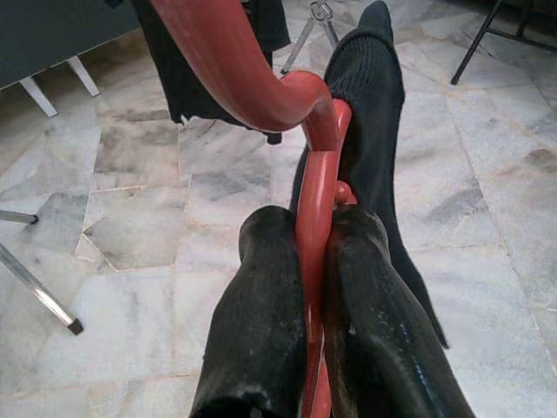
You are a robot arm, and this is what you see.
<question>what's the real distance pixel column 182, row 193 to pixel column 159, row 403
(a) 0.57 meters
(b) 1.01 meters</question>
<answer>a</answer>
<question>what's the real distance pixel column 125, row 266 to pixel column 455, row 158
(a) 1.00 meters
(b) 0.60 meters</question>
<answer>a</answer>
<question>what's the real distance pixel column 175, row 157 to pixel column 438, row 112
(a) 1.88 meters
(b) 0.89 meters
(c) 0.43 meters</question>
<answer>b</answer>
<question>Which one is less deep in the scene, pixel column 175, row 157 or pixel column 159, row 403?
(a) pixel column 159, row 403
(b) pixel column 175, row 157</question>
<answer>a</answer>
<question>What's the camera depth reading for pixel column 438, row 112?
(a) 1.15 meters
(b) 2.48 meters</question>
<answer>a</answer>
